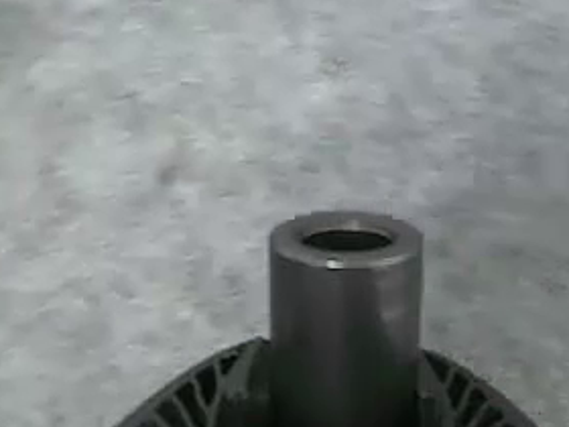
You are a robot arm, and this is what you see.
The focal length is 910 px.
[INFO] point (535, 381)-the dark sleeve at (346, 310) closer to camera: the dark sleeve at (346, 310)
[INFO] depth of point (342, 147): 24.6cm
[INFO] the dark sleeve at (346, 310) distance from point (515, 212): 13.0cm
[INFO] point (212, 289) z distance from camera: 23.5cm
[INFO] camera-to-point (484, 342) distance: 22.4cm
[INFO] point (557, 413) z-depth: 21.6cm
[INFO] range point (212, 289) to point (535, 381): 8.4cm
